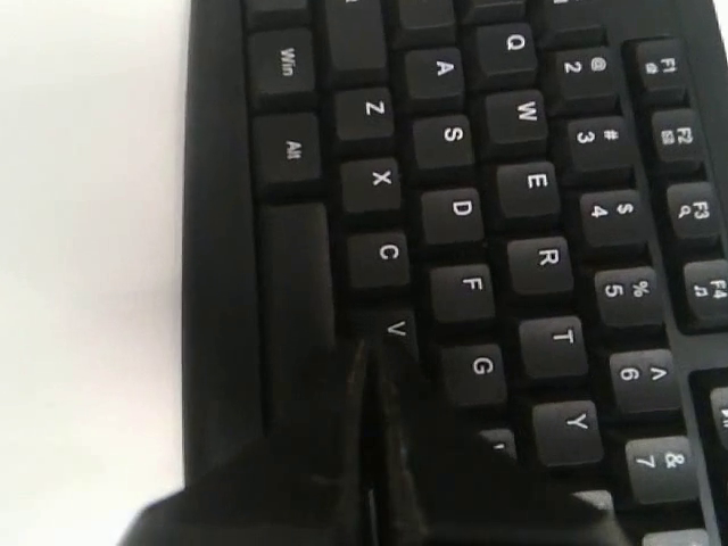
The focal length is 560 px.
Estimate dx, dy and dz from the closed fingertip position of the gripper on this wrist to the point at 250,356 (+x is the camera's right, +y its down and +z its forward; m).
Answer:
(-0.028, -0.009, 0.012)

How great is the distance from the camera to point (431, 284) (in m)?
0.131

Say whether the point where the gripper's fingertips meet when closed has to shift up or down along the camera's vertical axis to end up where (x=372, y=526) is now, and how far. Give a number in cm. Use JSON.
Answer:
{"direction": "down", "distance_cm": 2.5}

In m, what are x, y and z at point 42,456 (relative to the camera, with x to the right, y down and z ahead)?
(-0.080, 0.051, 0.141)

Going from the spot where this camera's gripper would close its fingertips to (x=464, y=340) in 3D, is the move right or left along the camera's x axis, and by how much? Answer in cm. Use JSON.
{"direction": "right", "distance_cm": 2.2}

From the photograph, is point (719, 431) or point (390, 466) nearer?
point (390, 466)

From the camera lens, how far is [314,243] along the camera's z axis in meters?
0.135

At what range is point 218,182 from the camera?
0.142m

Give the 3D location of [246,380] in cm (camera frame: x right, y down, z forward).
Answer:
(-2.7, 3.0, 13.2)

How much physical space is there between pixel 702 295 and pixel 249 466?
0.366 feet

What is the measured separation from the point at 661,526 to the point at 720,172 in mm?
84

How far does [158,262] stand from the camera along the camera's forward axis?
0.492ft

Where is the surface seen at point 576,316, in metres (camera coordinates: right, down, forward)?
(0.049, 0.015, 0.130)

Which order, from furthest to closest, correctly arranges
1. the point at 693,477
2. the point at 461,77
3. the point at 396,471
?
the point at 461,77 → the point at 693,477 → the point at 396,471

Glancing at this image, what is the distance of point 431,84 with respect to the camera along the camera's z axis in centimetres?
14.2

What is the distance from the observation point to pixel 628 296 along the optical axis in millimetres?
130

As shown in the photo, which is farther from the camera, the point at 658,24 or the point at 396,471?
the point at 658,24

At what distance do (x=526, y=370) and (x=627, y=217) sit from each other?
1.72 inches

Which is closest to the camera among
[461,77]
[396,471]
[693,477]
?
[396,471]

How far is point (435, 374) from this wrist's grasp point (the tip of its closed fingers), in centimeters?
1.8

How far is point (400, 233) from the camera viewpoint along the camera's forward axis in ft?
0.441

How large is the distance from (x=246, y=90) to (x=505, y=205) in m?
0.073

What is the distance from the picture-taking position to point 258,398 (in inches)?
5.14

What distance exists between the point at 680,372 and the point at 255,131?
0.382ft

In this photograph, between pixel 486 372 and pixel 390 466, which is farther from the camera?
pixel 486 372

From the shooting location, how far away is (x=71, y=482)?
140 millimetres

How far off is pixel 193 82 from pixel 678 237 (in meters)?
0.127
